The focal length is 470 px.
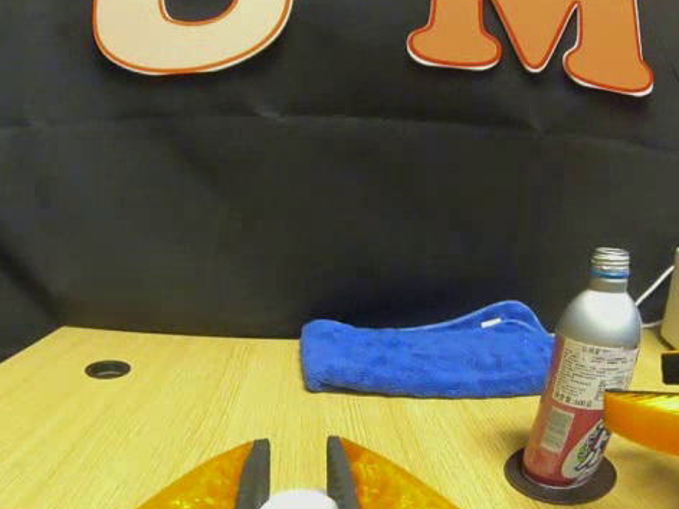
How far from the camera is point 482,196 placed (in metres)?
0.577

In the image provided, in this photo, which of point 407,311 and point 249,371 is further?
point 407,311

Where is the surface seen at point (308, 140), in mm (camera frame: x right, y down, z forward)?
(-36, -160, 551)

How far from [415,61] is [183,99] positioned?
29.7 centimetres

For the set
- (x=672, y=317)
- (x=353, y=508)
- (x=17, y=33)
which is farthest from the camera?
(x=672, y=317)

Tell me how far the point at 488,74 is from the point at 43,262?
0.680 m

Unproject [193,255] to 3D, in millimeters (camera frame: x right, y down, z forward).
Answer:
(-195, 1, 593)

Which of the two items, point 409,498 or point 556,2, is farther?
point 556,2

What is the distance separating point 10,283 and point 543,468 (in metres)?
0.714

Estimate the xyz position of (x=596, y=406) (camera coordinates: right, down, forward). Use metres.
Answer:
(0.176, 0.115, 0.261)

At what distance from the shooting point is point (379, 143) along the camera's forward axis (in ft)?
1.817

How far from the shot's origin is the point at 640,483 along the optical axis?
26.6 cm

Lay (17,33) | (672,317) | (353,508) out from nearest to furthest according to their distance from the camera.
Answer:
(353,508)
(17,33)
(672,317)

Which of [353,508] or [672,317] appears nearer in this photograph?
[353,508]

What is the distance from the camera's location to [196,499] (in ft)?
0.333

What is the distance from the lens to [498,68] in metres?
0.521

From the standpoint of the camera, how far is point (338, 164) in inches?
22.12

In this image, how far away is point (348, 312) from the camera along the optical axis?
627mm

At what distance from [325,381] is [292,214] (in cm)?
24.1

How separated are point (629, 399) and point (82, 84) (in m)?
0.689

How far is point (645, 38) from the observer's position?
468 millimetres

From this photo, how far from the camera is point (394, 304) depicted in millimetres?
624

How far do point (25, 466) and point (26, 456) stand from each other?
0.016 m
